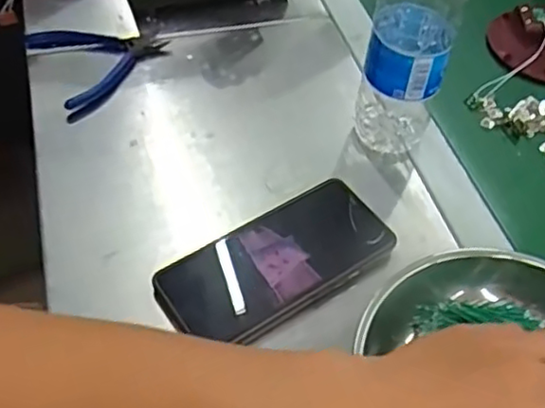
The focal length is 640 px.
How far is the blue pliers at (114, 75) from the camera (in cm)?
59.2
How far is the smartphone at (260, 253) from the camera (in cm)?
45.8
